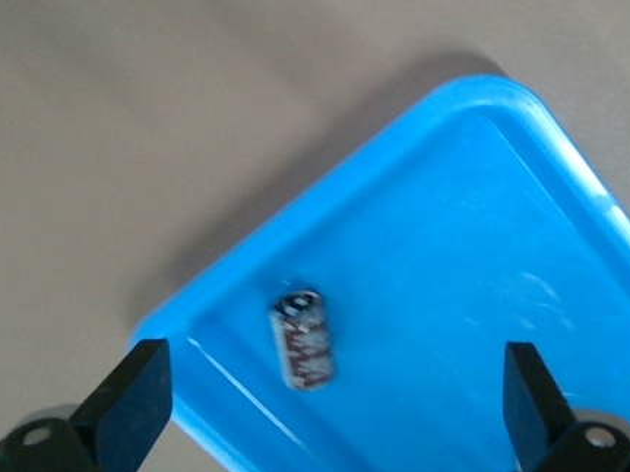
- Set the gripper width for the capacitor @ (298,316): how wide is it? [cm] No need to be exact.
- 3 cm
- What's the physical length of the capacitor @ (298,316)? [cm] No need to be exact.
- 5 cm
